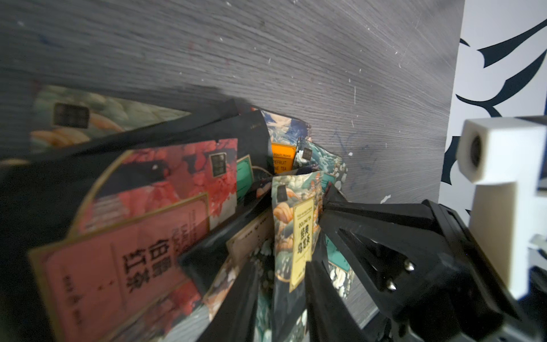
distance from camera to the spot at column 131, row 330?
7cm

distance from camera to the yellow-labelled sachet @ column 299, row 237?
11cm

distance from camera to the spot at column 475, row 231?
12cm

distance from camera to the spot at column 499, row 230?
10cm

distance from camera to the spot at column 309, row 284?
7cm

